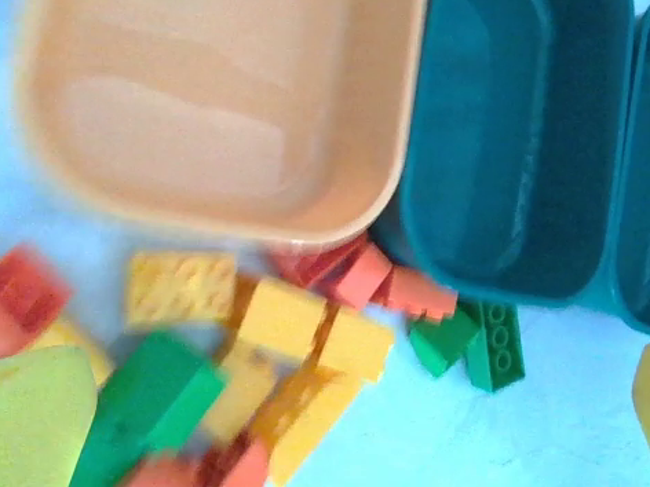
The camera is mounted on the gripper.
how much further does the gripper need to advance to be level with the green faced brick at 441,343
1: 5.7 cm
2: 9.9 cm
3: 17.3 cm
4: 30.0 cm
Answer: 3
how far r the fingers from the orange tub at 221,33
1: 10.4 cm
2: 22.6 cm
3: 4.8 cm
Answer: 2
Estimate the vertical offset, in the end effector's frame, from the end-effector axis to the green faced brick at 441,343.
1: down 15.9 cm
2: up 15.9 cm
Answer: 1
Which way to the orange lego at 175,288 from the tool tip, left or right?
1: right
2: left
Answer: 2
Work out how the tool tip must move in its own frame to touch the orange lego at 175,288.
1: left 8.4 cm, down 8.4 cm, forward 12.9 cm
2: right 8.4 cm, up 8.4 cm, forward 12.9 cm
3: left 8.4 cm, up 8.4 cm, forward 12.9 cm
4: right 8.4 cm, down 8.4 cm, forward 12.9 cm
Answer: 1
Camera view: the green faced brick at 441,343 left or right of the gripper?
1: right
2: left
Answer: 1
